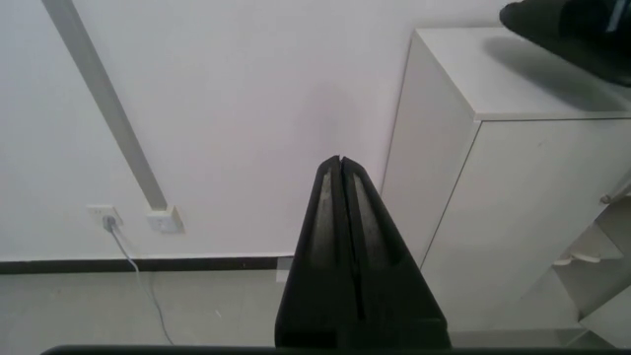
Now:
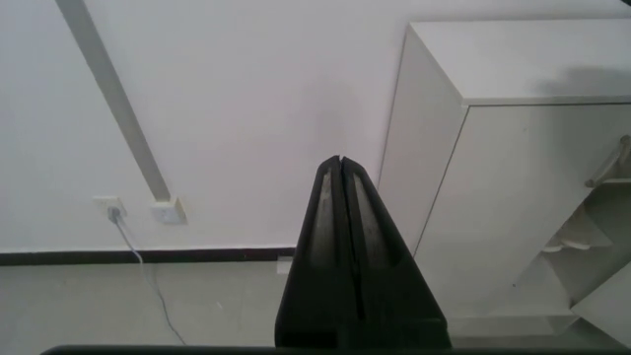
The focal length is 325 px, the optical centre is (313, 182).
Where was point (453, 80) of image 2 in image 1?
[463, 92]
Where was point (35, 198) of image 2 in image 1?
[27, 206]
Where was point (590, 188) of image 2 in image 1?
[605, 204]
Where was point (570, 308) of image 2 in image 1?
[578, 321]
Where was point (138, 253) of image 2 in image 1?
[134, 262]
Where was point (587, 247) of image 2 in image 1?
[597, 259]
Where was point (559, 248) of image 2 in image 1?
[569, 260]
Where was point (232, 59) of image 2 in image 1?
[230, 66]
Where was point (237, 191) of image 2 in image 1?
[235, 200]
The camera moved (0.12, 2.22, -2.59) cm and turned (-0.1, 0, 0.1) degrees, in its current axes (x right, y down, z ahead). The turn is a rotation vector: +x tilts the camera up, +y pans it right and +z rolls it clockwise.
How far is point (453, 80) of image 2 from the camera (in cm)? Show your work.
In image 1: (463, 92)
Lens distortion: small
Without the rotation = (463, 92) rotated by (0.1, 0, -0.1) degrees = (463, 91)
Shift in y = 91 − 80 = 11 px
Pixels from centre = 91 − 182 = -91 px
Depth = (focal length × move down − pixels from centre × move ahead) / shift = (325 × 2.22 − (-91) × (-2.59)) / 11 = (721.5 − 235.69) / 11 = 485.81 / 11 = 44.2 cm
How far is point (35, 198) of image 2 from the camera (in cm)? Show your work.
In image 1: (27, 206)
Lens distortion: small
Without the rotation = (27, 206) rotated by (0.1, 0, -0.1) degrees = (27, 206)
Shift in x = 27 − 35 = -8 px, too small to triangulate
Estimated depth ≈ 92.7 cm
